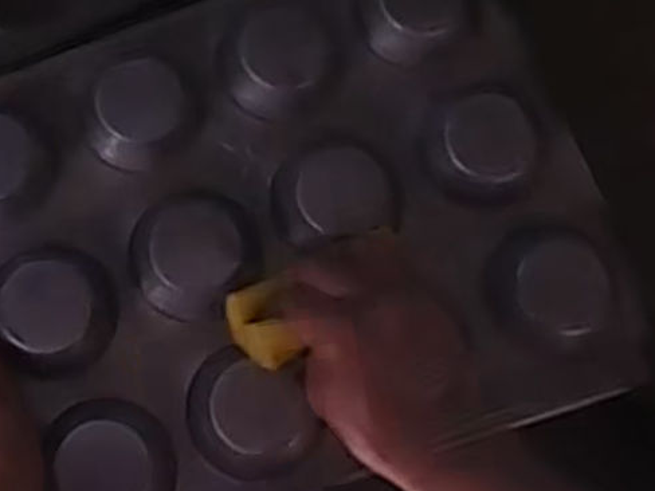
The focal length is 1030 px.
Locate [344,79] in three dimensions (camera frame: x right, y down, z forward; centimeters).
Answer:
(0.9, -8.9, 55.8)

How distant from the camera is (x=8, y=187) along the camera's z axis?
51.3 centimetres

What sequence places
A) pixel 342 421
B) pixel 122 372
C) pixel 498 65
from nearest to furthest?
1. pixel 342 421
2. pixel 122 372
3. pixel 498 65

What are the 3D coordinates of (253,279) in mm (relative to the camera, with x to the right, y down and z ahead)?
(-38, 17, 515)

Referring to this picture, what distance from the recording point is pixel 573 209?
569mm

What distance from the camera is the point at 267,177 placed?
54.8 centimetres

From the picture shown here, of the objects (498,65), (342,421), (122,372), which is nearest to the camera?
(342,421)

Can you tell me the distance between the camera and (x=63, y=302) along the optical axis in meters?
0.503

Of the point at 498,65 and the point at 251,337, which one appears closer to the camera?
the point at 251,337

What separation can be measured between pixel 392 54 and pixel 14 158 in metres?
0.210

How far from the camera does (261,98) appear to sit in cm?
55.2

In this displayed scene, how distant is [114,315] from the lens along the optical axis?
516mm

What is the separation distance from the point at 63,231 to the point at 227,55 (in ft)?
0.430

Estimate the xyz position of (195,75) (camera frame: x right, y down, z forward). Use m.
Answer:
(-0.072, -0.092, 0.553)

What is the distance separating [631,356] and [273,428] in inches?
7.42

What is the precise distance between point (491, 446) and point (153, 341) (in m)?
0.170

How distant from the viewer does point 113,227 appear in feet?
1.723

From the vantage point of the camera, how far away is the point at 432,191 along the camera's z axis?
54.8 centimetres

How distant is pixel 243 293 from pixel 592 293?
0.172m

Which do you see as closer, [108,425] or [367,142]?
[108,425]

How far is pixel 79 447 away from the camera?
485 mm

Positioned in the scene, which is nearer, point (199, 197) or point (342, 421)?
point (342, 421)

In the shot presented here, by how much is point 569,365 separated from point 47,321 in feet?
0.871
